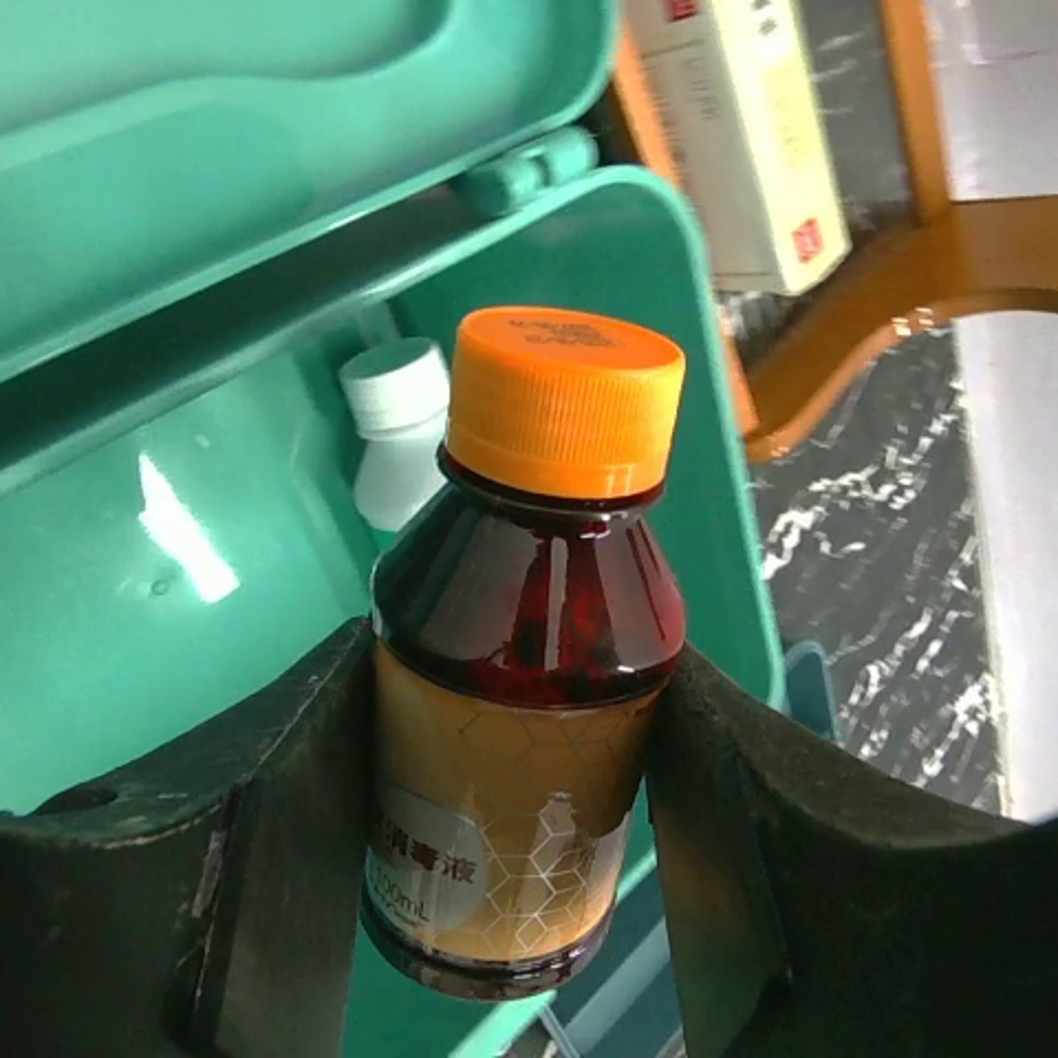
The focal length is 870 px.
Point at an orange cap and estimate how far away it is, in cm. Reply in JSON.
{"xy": [563, 413], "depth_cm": 9.9}
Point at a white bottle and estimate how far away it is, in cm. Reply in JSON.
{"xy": [395, 380], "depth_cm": 23.5}
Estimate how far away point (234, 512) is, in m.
0.251
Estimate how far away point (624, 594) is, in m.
0.110
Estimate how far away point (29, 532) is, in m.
0.219
